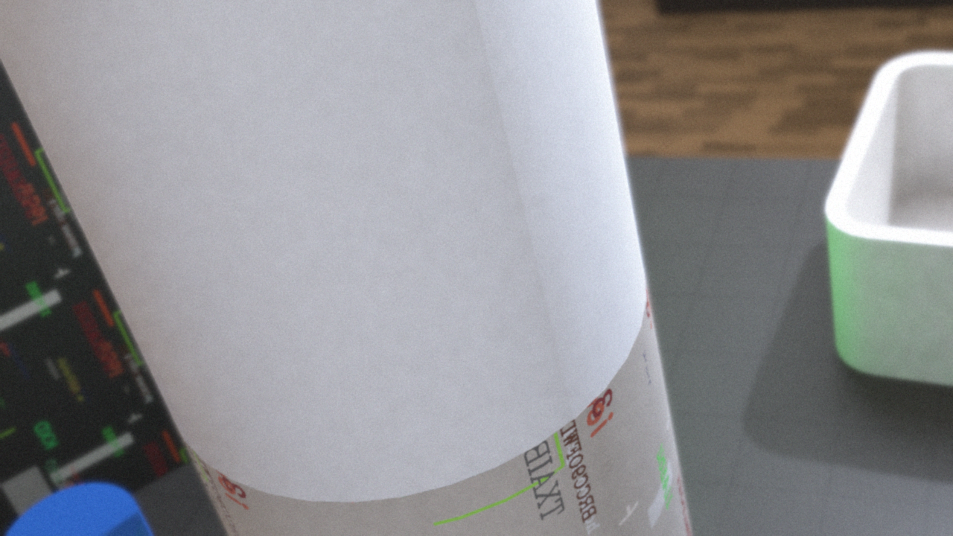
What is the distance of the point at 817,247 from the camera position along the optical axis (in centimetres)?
48.8

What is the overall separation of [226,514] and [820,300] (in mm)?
271

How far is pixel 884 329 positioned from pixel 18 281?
253mm

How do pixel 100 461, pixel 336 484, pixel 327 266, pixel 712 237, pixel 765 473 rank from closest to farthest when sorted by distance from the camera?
pixel 327 266
pixel 336 484
pixel 765 473
pixel 100 461
pixel 712 237

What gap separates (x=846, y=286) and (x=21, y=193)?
0.783ft

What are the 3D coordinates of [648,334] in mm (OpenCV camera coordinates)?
(30, 12, 247)

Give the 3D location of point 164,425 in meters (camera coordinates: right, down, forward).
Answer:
(-0.100, 0.051, 0.458)

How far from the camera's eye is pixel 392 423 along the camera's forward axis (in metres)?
0.212

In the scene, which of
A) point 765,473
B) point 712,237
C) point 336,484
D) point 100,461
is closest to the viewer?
point 336,484

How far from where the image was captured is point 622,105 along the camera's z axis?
6.040 feet

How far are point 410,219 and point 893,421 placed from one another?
0.268m

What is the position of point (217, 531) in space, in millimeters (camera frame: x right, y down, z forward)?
(-81, 82, 443)

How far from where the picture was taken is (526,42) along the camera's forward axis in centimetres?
19.1

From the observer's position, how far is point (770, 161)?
531 millimetres

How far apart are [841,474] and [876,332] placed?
4.6cm

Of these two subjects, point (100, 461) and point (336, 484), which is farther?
point (100, 461)

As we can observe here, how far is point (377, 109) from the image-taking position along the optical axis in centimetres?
18.1

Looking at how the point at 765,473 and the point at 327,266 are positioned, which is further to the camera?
the point at 765,473

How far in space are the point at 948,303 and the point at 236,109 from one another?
28.3 cm

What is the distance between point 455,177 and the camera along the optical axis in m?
0.192

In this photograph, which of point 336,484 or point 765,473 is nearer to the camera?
point 336,484

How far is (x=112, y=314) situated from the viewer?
0.430m

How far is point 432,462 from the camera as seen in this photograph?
218mm
